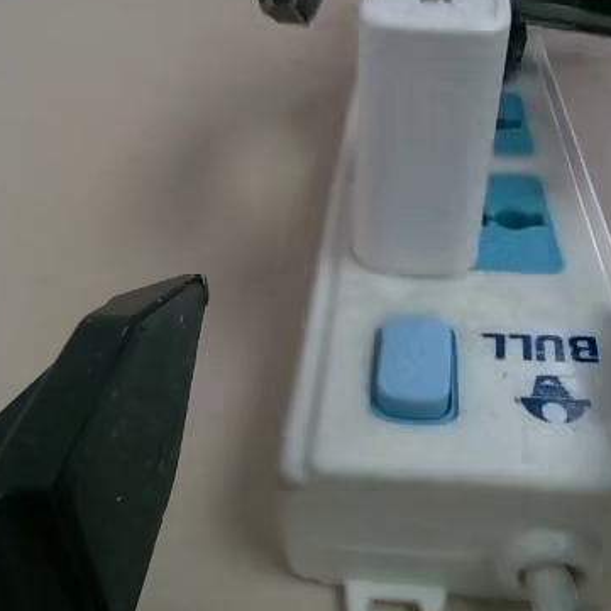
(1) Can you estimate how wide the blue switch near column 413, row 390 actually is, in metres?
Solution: I'd say 0.013 m.
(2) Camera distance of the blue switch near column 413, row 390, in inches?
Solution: I'd say 4.0 in.
